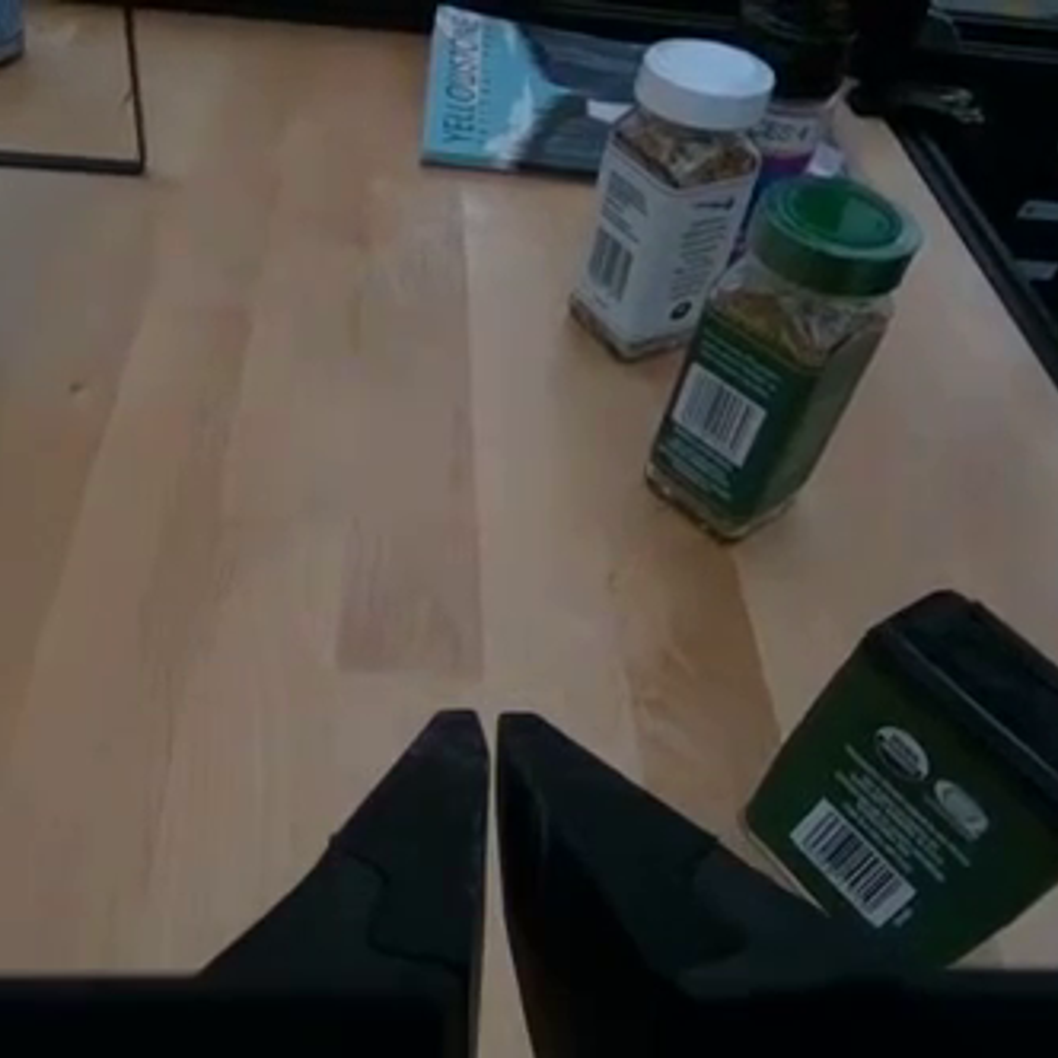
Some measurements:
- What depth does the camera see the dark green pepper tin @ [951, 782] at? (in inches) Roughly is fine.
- 8in
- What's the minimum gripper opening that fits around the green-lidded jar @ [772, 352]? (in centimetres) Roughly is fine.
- 5cm
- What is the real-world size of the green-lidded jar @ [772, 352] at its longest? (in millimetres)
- 110mm
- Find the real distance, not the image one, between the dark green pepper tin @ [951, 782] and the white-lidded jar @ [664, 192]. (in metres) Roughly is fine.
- 0.23m
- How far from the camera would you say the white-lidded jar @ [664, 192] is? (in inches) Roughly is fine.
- 14in
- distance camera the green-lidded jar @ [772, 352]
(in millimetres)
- 297mm
